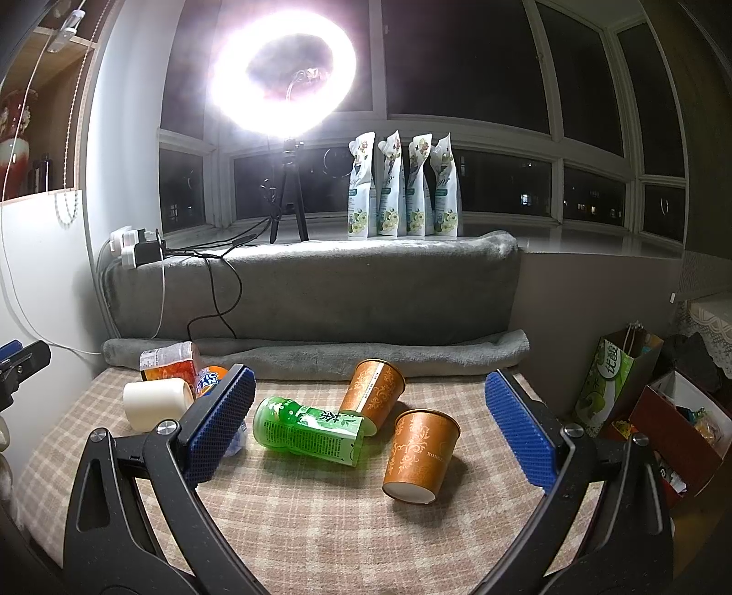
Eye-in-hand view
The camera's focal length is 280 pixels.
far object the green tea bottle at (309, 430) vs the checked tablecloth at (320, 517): the green tea bottle
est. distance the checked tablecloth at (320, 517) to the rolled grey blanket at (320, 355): 25.2 cm
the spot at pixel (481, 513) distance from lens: 19.1 cm
